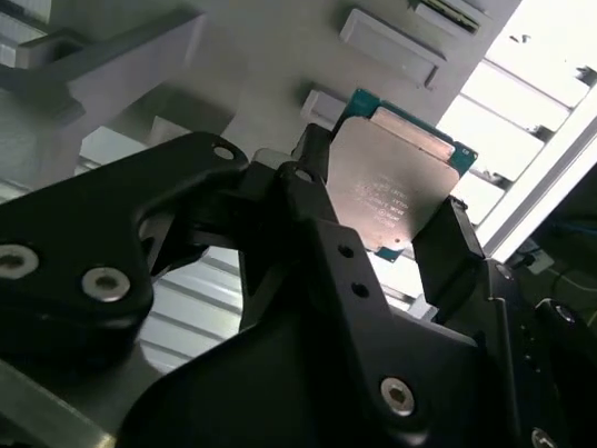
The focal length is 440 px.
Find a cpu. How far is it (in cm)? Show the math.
Position in the image: (394, 186)
Opposite edges: (329, 147), (437, 209)
Apparent size = √((437 − 329)² + (209 − 147)²) = 125 px
Physical size ≈ 4.2 cm
Depth = focal length × physical size / apparent size = 440 × 4.2 / 125 = 14.8 cm
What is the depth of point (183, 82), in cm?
25.3
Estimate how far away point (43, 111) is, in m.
0.120
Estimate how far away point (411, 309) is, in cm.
35.1
